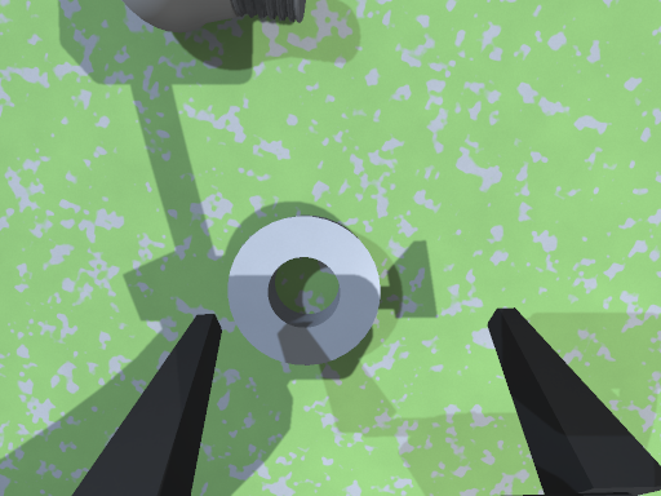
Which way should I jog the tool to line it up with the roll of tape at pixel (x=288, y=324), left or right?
Relative to the gripper, the roll of tape is on the left.

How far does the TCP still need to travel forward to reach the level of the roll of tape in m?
Along the gripper's pointing direction, the roll of tape lies ahead of the fingertips by 0.016 m.

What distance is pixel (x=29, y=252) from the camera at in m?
The estimated depth of pixel (x=29, y=252) from the camera is 0.163 m.

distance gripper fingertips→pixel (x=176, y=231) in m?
From the fingertips, the distance to pixel (x=176, y=231) comes to 0.102 m.

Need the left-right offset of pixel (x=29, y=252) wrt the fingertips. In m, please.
In the left-right direction, pixel (x=29, y=252) is displaced from the claw by 0.157 m to the left.

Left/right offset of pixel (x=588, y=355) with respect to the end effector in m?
The left/right gap between the gripper fingers and pixel (x=588, y=355) measures 0.123 m to the right.

